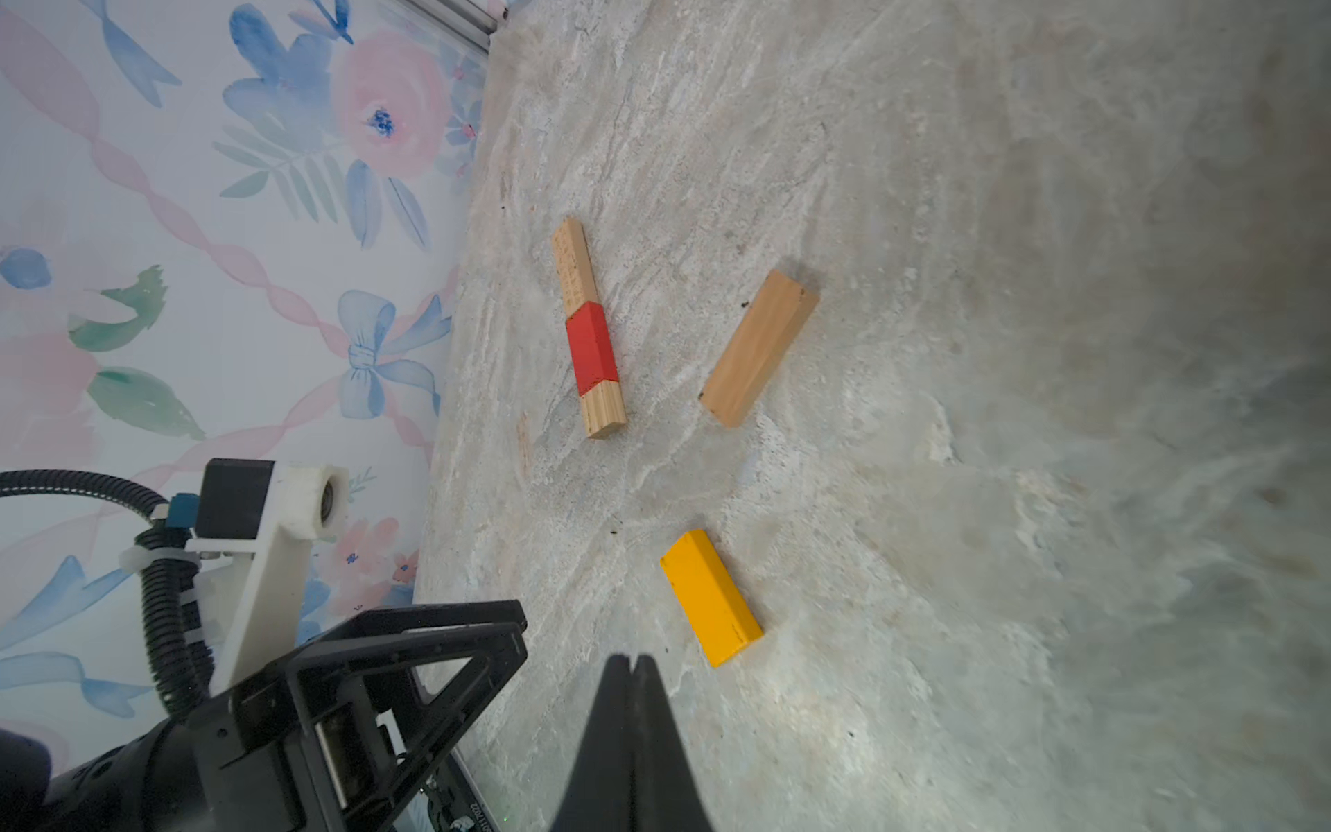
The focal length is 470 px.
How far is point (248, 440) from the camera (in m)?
0.497
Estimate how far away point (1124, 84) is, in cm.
16.2
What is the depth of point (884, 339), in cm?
21.2
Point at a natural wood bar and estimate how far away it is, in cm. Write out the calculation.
Pixel: (760, 348)
Edge pixels: (733, 335), (779, 363)
Apparent size = √((779 − 733)² + (363 − 335)²) = 54 px
Real size ≈ 2.8 cm
Distance from the camera = focal length × real size ÷ apparent size = 470 × 2.8 ÷ 54 = 24.4 cm
